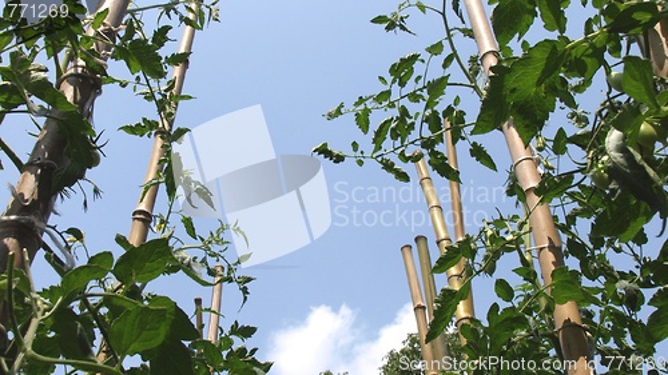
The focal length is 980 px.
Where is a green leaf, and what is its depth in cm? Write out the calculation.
Pixel: (493, 104)
Edges: (485, 132), (504, 67)
Size in pixels = √((504 − 485)² + (132 − 67)²) = 68 px
Real size ≈ 6.5 cm
Distance = focal length × real size / size in pixels = 980 × 6.5 / 68 = 93.7 cm
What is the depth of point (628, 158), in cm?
83.0
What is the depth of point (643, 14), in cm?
85.4
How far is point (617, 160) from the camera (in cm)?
83.1
